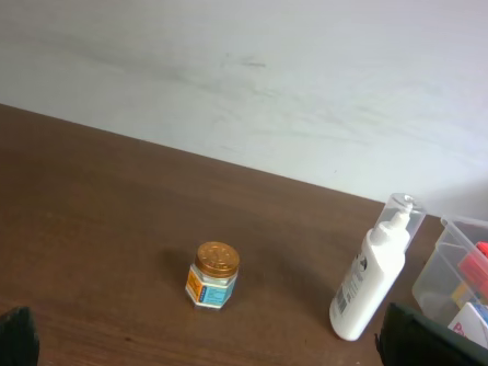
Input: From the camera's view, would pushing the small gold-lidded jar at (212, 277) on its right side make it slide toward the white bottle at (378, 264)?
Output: no
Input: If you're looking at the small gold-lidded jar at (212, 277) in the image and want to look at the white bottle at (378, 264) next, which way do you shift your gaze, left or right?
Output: right
